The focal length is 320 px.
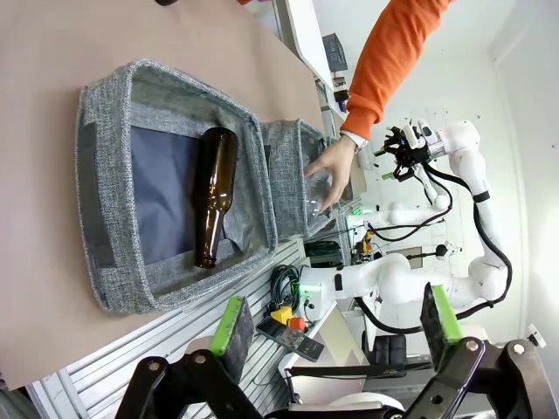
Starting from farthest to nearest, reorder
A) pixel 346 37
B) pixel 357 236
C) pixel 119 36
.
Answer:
pixel 346 37, pixel 357 236, pixel 119 36

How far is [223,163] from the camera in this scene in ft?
1.375

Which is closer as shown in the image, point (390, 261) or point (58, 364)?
point (58, 364)

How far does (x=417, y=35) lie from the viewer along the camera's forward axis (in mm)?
510

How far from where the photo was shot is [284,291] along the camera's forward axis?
96.0 centimetres

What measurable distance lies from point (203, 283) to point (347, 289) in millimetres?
796

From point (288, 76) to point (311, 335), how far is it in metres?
0.853

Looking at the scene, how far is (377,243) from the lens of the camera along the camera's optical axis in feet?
9.005

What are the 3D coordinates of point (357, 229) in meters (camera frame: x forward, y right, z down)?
(2.145, 0.541, 0.102)

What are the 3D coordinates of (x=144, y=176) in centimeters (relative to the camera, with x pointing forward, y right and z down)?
(33.5, -15.3, -4.3)

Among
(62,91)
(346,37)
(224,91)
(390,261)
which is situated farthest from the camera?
(346,37)

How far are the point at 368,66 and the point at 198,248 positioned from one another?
1.530 ft

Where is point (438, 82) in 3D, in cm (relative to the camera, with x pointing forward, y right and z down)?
(301.2, 176.7, -147.2)

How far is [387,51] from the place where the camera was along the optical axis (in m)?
0.533

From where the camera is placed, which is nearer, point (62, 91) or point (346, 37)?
point (62, 91)

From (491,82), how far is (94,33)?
3.754 m

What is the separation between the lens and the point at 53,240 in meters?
0.228

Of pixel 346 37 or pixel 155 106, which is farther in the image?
pixel 346 37

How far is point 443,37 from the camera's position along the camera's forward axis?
2.615 m

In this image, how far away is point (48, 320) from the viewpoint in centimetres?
20.7

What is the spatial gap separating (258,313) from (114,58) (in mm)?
713

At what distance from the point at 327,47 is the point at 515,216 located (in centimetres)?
273.2

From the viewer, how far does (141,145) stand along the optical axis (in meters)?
0.334
